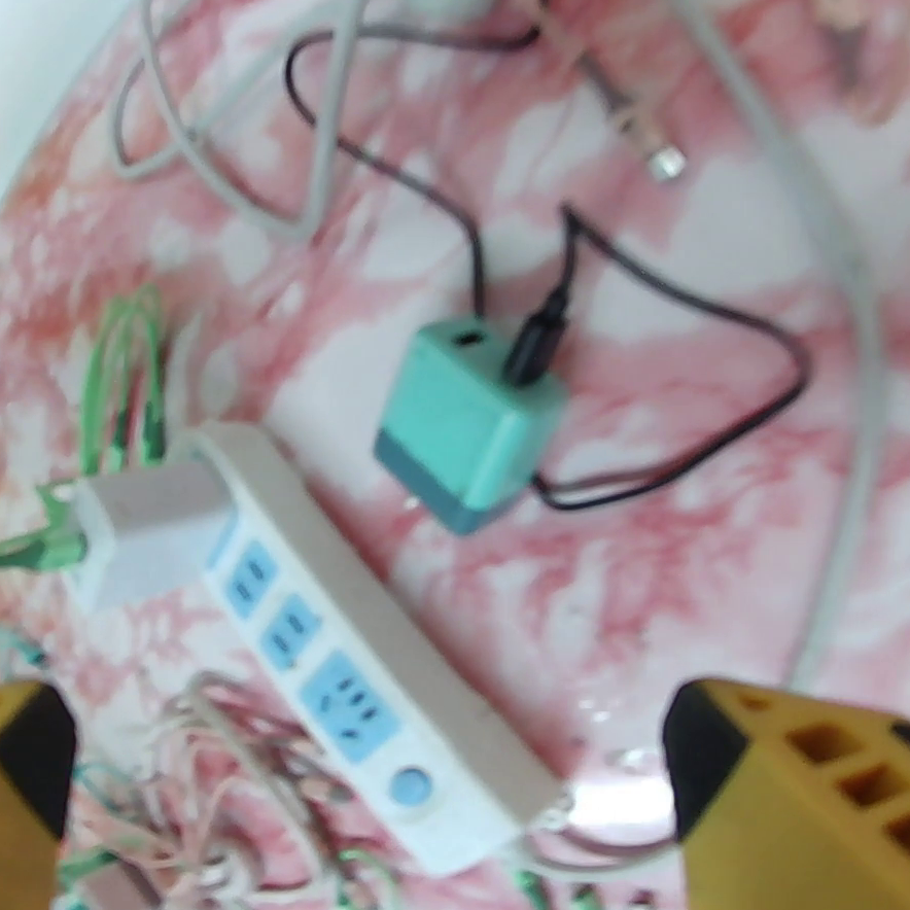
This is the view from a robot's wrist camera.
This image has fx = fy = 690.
If some code reports x(the green lead at x=10, y=552) > x(the white block at x=148, y=523) for this photo, which way across the image, right or left, does its x-axis run?
Left
Counting pixel columns from the left edge, does the green lead at x=10, y=552 sit in a lower-numbered column than the white block at x=148, y=523?
Yes
